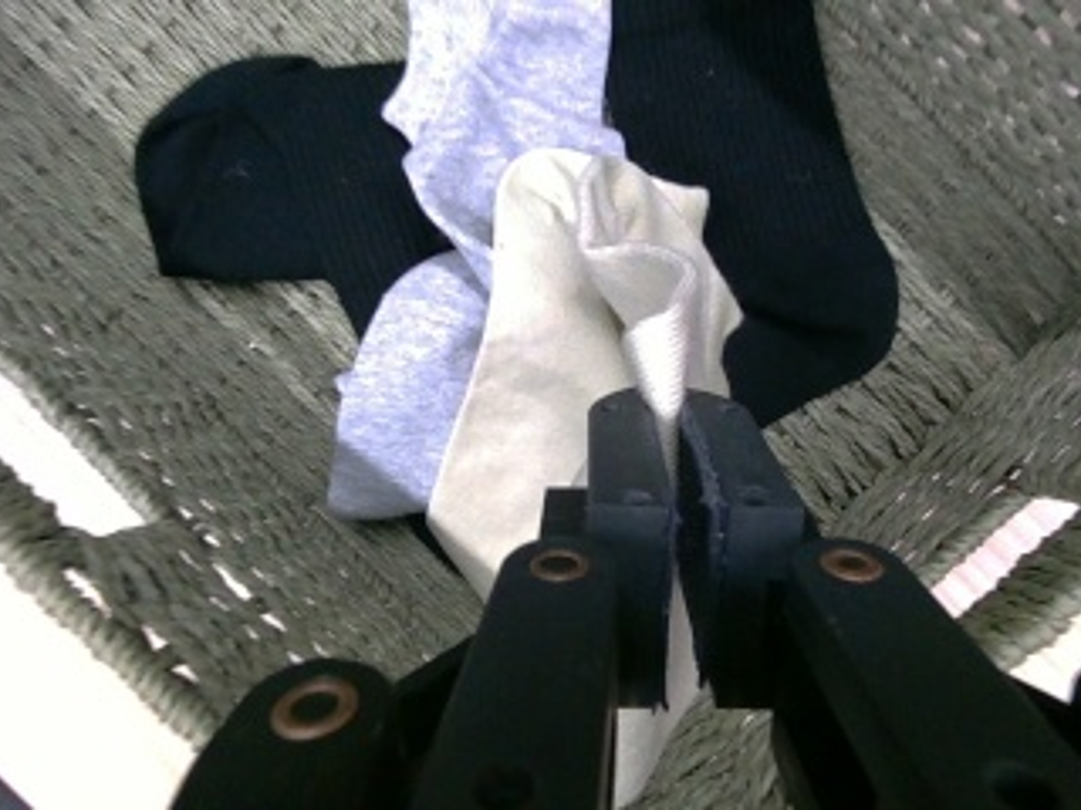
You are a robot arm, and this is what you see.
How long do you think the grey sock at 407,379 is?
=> 88 mm
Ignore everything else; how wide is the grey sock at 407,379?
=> 35 mm
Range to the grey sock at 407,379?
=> 223 mm
